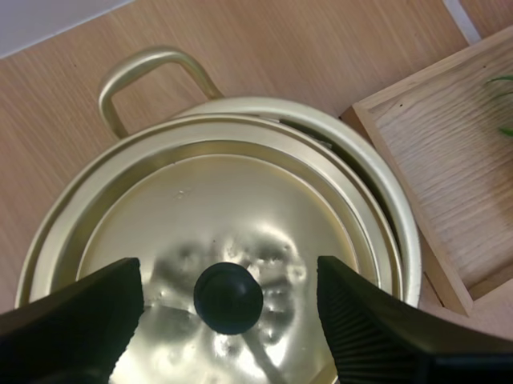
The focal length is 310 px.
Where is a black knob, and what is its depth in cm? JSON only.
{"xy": [228, 298], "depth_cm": 12.0}
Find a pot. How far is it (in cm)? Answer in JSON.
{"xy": [262, 184], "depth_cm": 15.7}
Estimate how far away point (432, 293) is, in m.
0.229
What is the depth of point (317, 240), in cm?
15.4
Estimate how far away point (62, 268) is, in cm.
13.9
